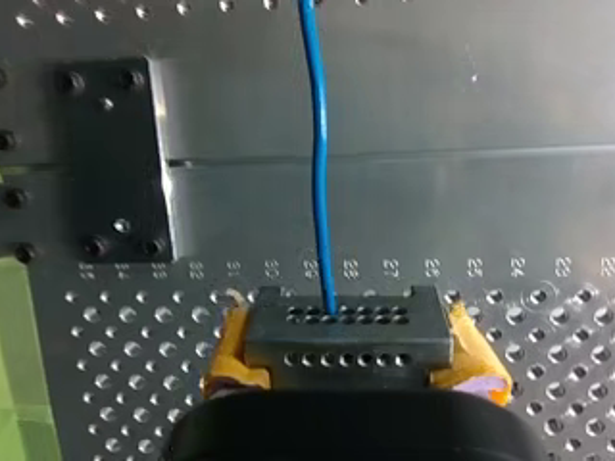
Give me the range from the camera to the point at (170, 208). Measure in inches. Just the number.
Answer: 11.4
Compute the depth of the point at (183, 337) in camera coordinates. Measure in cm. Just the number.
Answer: 31.0
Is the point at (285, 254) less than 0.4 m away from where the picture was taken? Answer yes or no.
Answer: yes
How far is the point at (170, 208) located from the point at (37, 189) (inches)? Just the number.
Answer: 2.8
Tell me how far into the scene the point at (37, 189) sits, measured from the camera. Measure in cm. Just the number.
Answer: 30.3
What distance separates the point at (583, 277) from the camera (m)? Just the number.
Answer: 0.265
